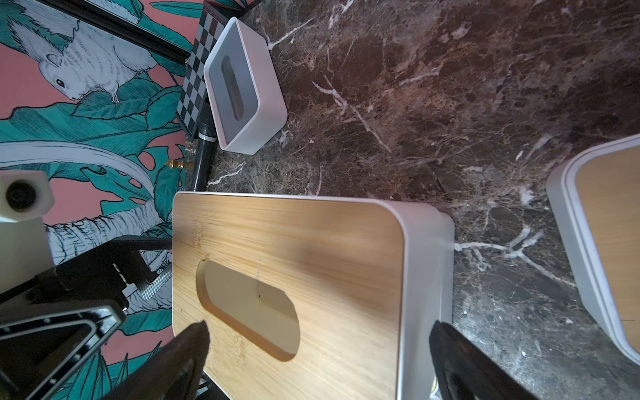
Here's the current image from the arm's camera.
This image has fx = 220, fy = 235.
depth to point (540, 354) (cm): 19.6
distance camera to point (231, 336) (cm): 15.1
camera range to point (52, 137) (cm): 47.1
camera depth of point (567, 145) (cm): 18.5
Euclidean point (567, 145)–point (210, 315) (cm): 31.2
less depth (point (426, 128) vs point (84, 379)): point (426, 128)
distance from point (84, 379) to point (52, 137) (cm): 52.2
